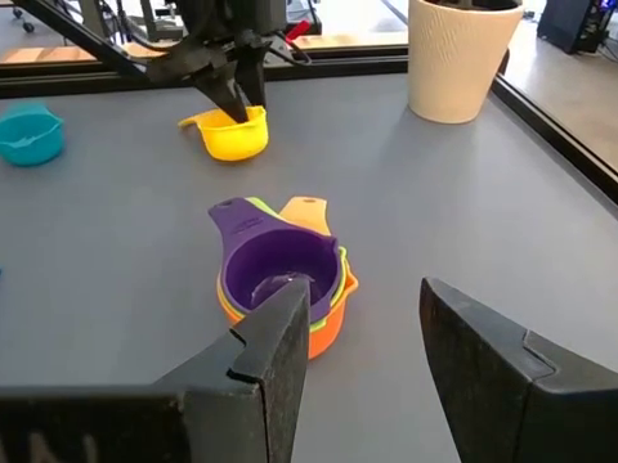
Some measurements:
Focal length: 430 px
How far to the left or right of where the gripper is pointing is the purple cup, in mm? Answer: left 53
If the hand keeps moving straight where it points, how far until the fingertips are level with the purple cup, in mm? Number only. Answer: 177
